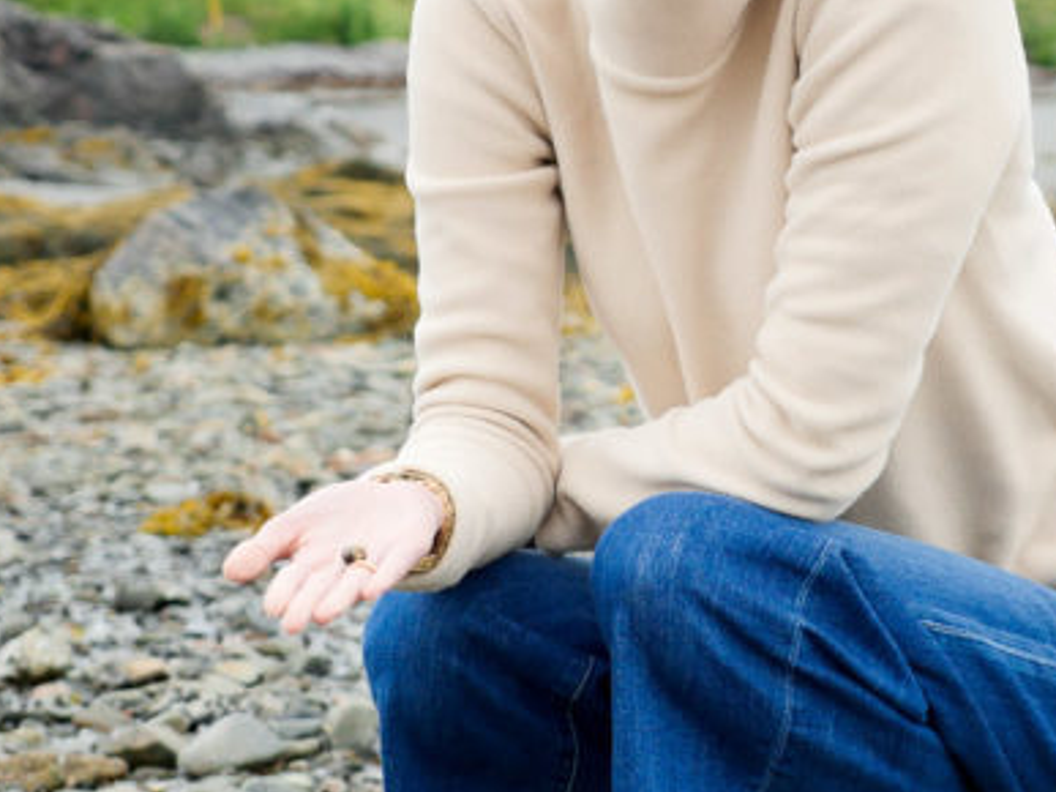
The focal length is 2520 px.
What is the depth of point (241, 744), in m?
4.047
